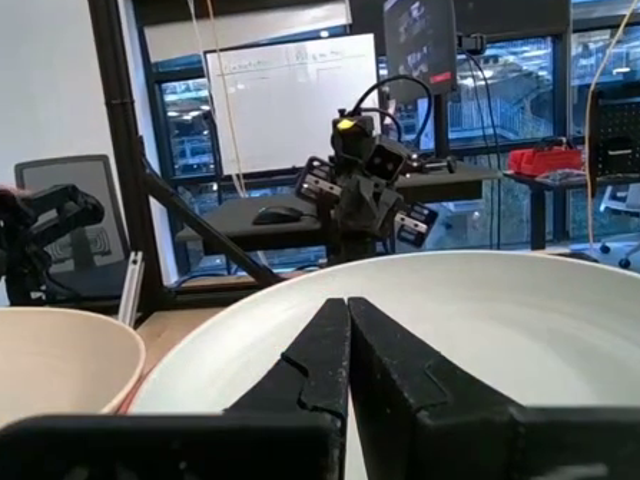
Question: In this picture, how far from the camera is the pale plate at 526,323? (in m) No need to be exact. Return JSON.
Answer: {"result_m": 0.20}

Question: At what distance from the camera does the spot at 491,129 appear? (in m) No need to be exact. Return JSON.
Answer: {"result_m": 3.59}

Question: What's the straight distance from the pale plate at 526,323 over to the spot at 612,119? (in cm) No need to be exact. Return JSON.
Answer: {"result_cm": 239}

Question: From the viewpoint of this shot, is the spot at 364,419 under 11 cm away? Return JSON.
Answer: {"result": true}

